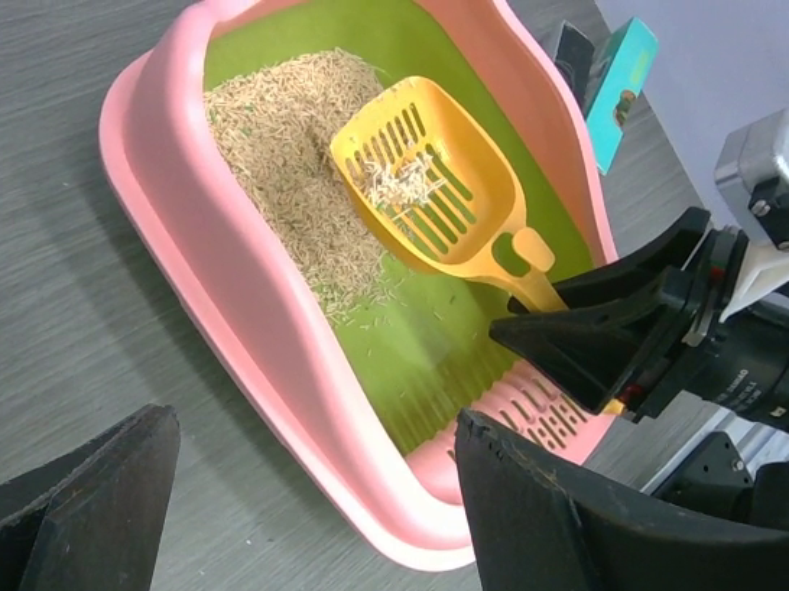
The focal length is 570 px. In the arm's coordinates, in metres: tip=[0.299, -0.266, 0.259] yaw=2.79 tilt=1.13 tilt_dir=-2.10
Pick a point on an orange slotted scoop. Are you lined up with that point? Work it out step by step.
Orange slotted scoop: at (415, 126)
Where the gripper would land if it went straight down: (185, 454)
Offset right in the image ≈ 0.106 m
Offset up in the image ≈ 0.187 m
Image right, in the arm's axes = (cos(yaw), sin(yaw)) = (cos(2.79), sin(2.79)) = (-0.939, 0.344)
Image up, in the arm's axes = (-sin(yaw), cos(yaw)) = (-0.344, -0.939)
Move = offset right · image right + offset up · image up = 0.106 · (-0.939, 0.344) + 0.187 · (-0.344, -0.939) = (-0.164, -0.139) m
Goal = tip + move = (0.299, -0.266) + (-0.164, -0.139) = (0.135, -0.405) m
Distance to move = √((-0.164)² + (-0.139)²) = 0.215 m
Lined up (within 0.02 m)? 0.215 ≥ 0.02, so no
